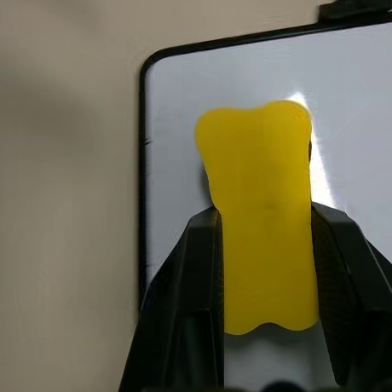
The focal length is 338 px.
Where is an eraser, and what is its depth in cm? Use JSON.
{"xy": [259, 205], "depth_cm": 9.4}
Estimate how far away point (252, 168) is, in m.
0.097
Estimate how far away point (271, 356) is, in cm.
10.6
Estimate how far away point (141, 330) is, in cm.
6.1
